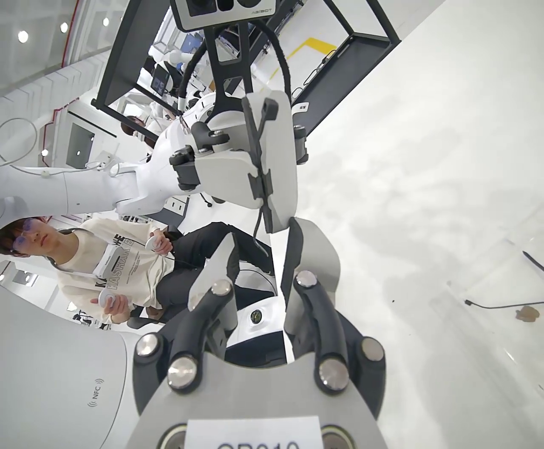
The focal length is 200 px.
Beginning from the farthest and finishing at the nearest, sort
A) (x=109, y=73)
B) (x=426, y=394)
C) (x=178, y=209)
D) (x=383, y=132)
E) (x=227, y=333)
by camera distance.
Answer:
(x=178, y=209), (x=109, y=73), (x=383, y=132), (x=426, y=394), (x=227, y=333)

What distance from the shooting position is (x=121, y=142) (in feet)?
11.606

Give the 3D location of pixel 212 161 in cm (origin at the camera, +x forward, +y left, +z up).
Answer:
(10.4, 2.7, 2.8)

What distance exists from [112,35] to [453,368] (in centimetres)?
516.2

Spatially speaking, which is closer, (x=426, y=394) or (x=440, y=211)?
(x=426, y=394)

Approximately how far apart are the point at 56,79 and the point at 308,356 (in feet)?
13.100

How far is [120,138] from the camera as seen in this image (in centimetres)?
351.0

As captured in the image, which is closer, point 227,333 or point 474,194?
point 227,333

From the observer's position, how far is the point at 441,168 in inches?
8.30

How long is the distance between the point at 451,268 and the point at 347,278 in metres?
0.105

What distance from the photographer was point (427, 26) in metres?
0.288

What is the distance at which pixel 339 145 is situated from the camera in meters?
0.348

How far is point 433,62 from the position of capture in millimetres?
260

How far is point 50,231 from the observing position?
2.371 feet

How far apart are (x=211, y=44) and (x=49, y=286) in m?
3.494

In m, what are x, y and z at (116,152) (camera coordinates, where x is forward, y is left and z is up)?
(3.581, 2.680, 1.175)

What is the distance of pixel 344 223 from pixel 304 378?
0.813 feet

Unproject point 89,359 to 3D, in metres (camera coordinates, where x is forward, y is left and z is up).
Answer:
(0.294, 0.272, -0.220)

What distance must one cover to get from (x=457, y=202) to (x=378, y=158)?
4.57 inches

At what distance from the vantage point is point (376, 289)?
0.216 metres

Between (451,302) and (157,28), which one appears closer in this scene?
(451,302)

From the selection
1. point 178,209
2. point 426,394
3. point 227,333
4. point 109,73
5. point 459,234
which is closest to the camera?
point 227,333

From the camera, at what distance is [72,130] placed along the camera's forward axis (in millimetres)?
3275
